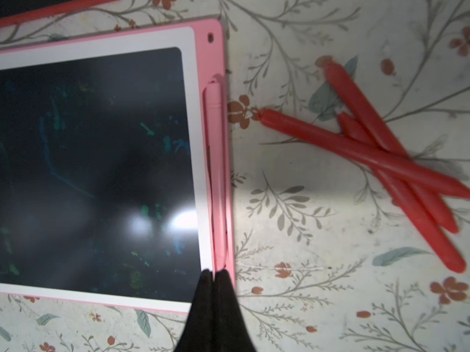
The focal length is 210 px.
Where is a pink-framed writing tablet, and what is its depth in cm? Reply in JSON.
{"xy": [190, 110], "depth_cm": 12.5}
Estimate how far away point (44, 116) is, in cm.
14.2
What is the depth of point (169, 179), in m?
0.137
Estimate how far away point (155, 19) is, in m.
0.120
